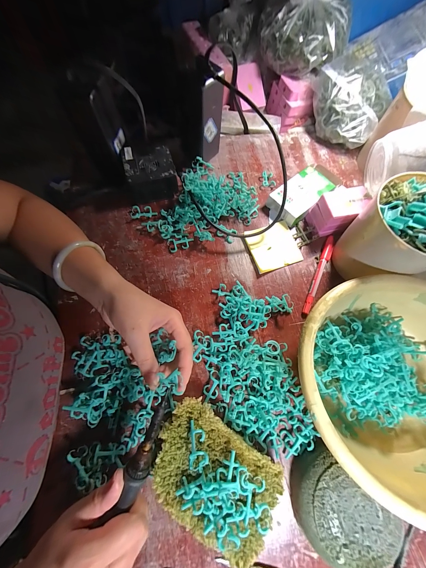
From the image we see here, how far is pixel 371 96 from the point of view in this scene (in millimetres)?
370

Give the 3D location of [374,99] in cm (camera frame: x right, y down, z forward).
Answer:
(27.5, -31.4, 37.2)

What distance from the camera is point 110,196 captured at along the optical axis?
0.360m

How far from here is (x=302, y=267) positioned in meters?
0.344

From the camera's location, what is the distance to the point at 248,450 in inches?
9.03

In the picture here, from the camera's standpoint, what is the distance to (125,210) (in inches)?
14.50

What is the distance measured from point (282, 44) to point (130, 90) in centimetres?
30.3

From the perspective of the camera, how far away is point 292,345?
30.5 centimetres

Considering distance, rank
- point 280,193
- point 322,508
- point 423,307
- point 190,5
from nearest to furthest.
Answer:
point 322,508 < point 423,307 < point 280,193 < point 190,5

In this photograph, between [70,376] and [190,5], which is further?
[190,5]

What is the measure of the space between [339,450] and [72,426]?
0.959 feet

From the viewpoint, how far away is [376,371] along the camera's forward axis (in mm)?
244

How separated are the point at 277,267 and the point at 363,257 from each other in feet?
0.364

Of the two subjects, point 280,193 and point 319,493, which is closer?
point 319,493

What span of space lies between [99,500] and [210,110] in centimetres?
47.5

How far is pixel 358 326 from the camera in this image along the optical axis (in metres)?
0.278

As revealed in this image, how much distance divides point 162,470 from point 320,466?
169mm

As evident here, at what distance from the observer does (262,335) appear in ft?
1.012

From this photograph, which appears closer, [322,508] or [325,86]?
[322,508]

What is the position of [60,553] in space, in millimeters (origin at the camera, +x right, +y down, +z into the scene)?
(-121, 214, 173)

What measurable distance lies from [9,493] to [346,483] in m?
0.309

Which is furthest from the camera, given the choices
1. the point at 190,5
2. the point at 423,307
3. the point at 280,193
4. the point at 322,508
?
the point at 190,5

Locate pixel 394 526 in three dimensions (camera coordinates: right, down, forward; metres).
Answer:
(0.179, 0.239, 0.215)
